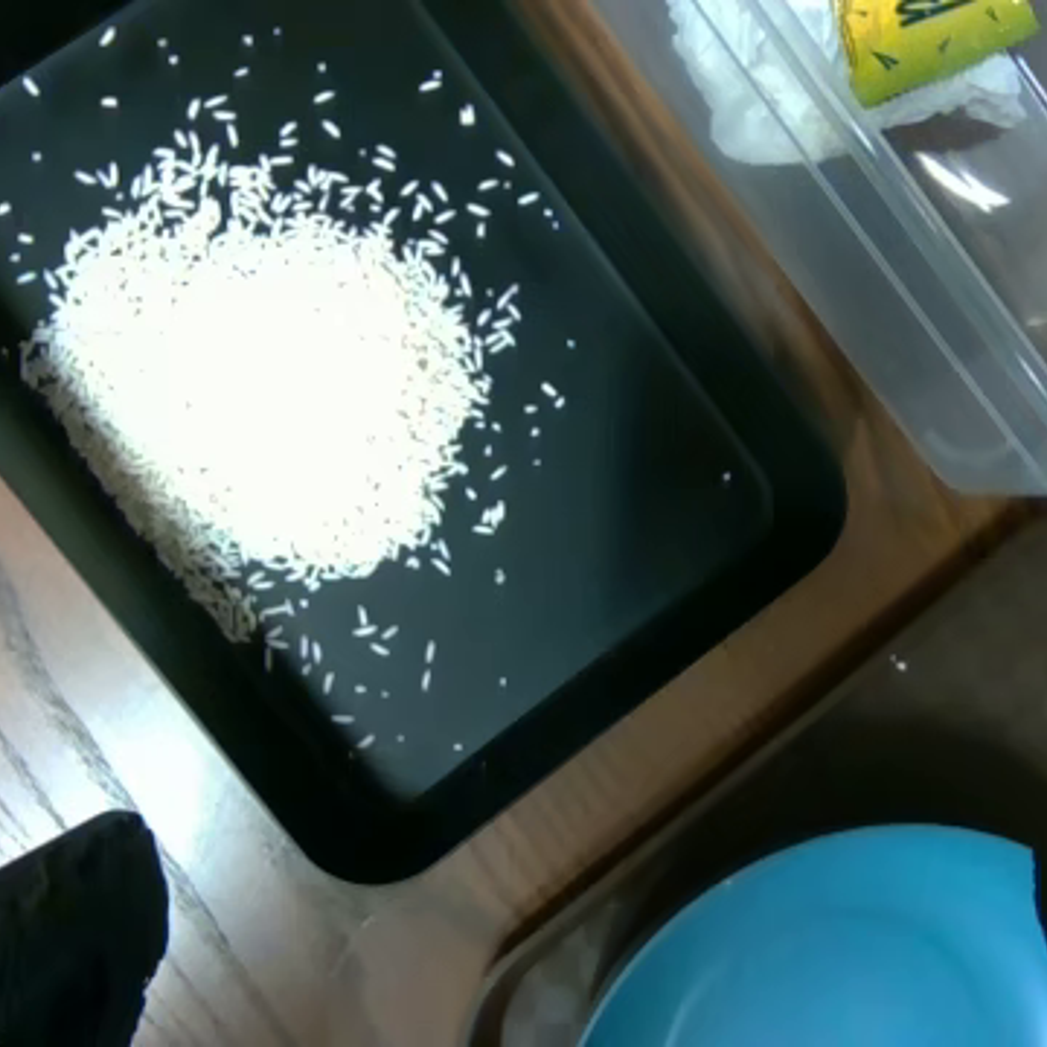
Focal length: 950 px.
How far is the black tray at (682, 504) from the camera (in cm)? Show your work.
Real size ≈ 20.6 cm
Edge pixels: (38, 518), (570, 93)
Apparent size = √((570 - 38)² + (518 - 93)²) = 681 px
Distance from the camera = focal length · real size / apparent size = 950 · 20.6 / 681 = 28.7 cm
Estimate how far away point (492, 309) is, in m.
0.300
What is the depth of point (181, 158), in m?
0.286
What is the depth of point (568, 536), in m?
0.303
